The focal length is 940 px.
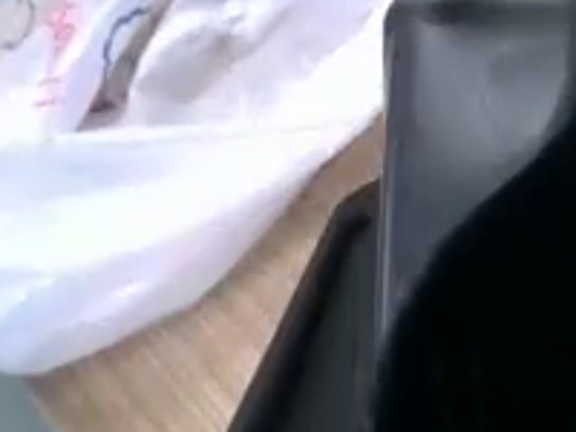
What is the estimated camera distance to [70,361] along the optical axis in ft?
1.416

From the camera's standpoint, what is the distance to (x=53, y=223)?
37.8 centimetres

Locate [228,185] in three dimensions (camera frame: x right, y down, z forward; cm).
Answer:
(-2.1, -1.2, 37.9)

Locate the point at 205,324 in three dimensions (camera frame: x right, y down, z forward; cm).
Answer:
(-3.3, 4.7, 42.2)

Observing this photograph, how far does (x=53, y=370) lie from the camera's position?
0.442 meters

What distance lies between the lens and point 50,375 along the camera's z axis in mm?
442

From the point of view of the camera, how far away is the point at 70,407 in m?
0.430

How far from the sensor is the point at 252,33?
1.588 feet

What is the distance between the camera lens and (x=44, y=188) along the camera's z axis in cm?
37.4

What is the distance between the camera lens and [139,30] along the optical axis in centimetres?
48.4

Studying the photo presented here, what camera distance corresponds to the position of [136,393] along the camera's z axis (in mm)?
419
